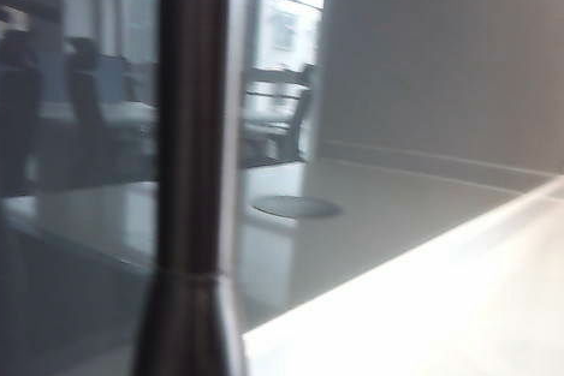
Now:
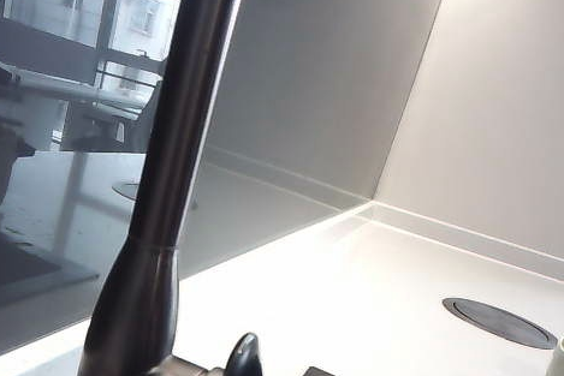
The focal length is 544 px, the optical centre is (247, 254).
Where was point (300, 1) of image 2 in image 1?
out of view
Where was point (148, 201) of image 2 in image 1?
[174, 206]
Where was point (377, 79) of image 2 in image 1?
[548, 26]
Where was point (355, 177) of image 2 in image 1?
[535, 150]
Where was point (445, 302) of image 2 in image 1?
out of view
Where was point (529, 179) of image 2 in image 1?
out of view
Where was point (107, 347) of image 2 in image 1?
out of view
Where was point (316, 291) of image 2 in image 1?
[499, 296]
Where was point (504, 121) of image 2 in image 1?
out of view
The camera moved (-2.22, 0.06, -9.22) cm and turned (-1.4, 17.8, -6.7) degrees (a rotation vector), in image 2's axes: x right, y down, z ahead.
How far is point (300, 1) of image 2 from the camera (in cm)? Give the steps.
In image 1: out of view, so can't triangulate
Estimated depth ≈ 53.9 cm
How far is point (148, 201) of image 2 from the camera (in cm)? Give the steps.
In image 1: (174, 206)
Lens distortion: small
Corrected for the turn = (174, 206) rotated by (1.4, -17.8, 6.7) degrees = (-4, 168)
Shift in x = -4 - 148 = -152 px
Pixels from centre = -4 - 247 = -251 px
Depth = (focal length · move right - pixels from centre · move ahead) / shift = (544 · (-2.22) - (-251) · (-9.22)) / (-152) = (-1207.68 - 2314.22) / (-152) = -3521.9 / (-152) = 23.2 cm
